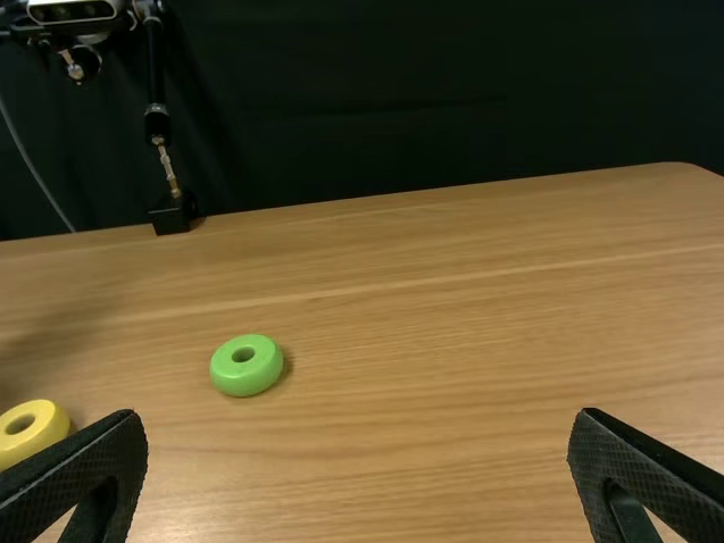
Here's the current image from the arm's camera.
The spot at pixel (481, 383) sits 30.4 centimetres from the camera.
The spot at pixel (441, 328) sits 35.8 centimetres from the camera.
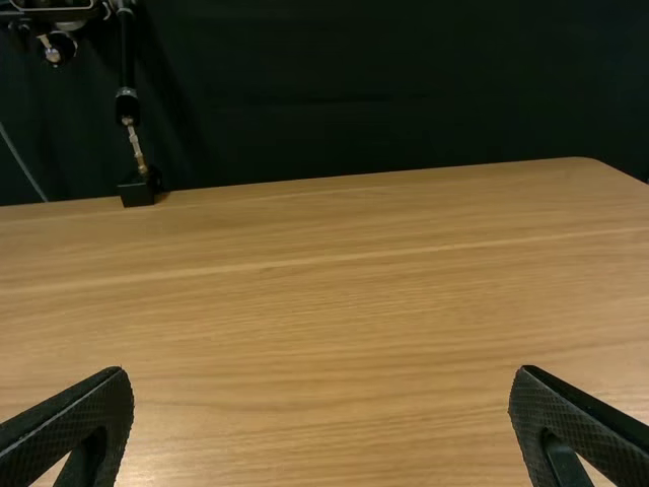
The spot at pixel (40, 258) sits 46.7 centimetres from the camera.
The spot at pixel (447, 111) sits 67.5 centimetres from the camera.
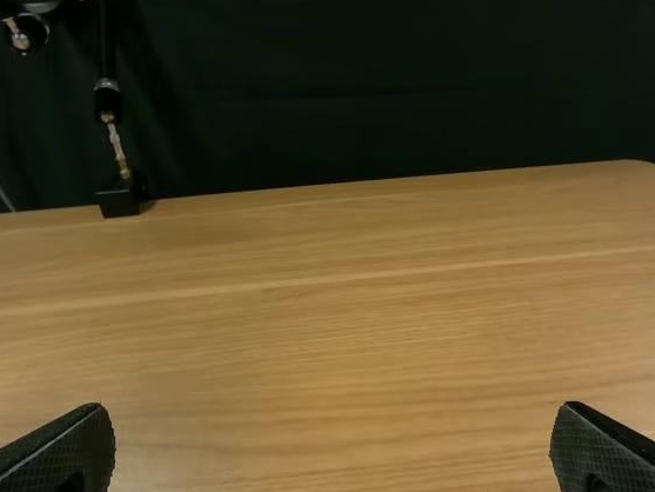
The spot at pixel (235, 159) sits 72.0 centimetres from the camera.
The spot at pixel (11, 214) sits 61.0 centimetres from the camera.
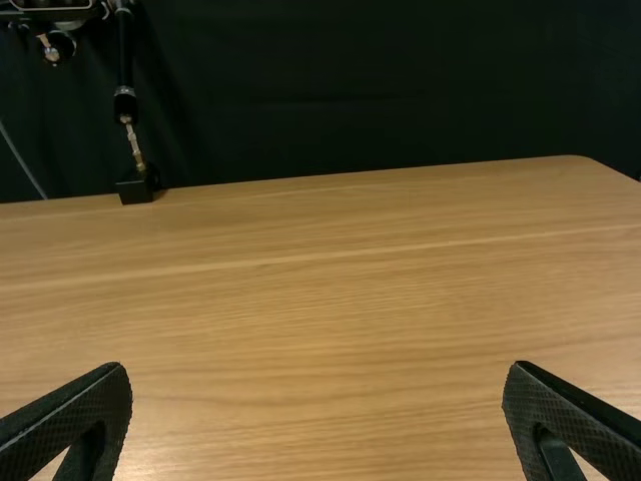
The spot at pixel (181, 62) sits 63.6 centimetres from the camera.
The spot at pixel (396, 160) sits 72.1 centimetres from the camera.
